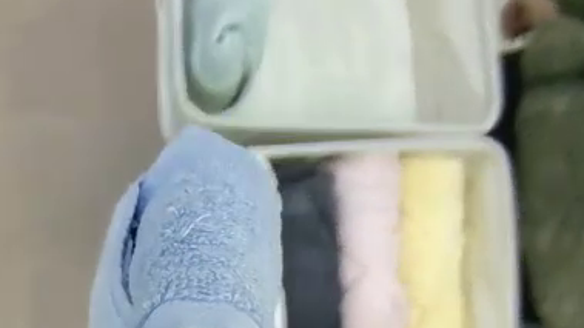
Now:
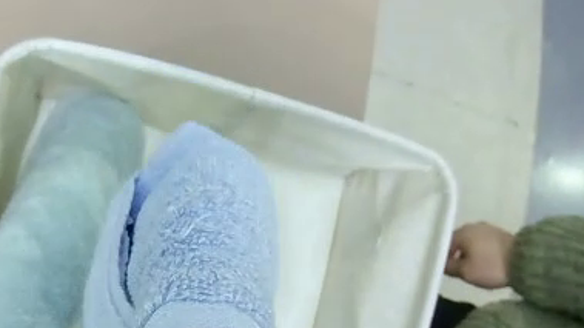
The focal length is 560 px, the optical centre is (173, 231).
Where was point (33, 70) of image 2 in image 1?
out of view
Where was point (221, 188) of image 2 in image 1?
moved
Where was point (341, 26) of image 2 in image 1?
out of view
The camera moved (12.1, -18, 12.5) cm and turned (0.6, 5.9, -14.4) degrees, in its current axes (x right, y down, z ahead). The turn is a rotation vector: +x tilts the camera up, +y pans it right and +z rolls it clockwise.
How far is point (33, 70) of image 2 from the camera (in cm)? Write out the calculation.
Same point in image 1: out of view, so can't triangulate
Estimated depth: about 30.4 cm
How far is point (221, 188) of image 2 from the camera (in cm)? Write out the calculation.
Same point in image 1: it moved, so can't triangulate
Estimated depth: about 13.9 cm
